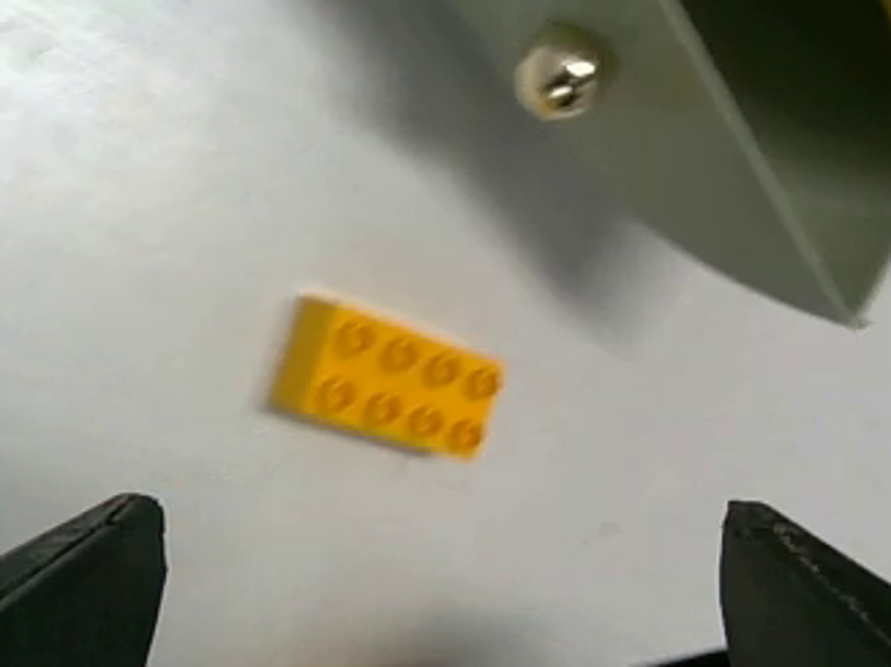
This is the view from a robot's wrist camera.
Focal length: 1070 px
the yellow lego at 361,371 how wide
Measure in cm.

Approx. 3.2 cm.

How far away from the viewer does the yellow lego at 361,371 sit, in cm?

Approx. 29.4 cm.

